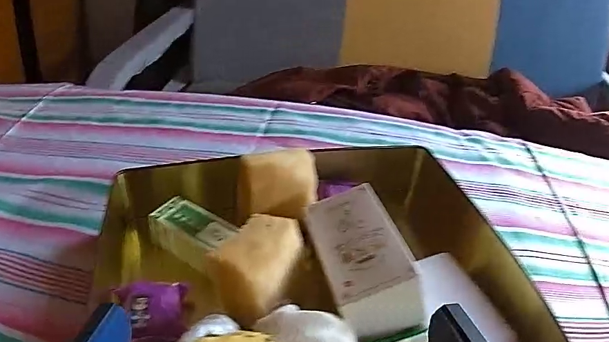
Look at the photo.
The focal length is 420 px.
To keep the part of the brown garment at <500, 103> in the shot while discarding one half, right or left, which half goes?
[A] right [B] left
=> [B]
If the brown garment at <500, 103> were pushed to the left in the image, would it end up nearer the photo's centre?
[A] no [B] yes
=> [B]
